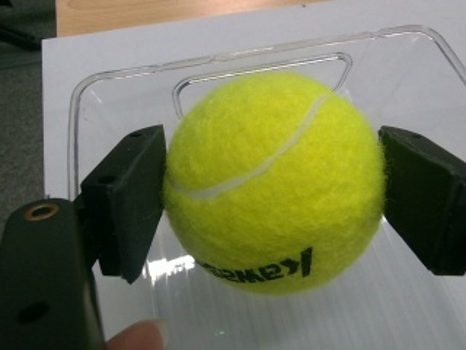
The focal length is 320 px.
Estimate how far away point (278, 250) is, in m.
0.082
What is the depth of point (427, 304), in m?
0.166
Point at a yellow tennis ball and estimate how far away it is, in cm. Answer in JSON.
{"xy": [273, 181], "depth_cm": 7.9}
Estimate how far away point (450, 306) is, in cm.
16.6
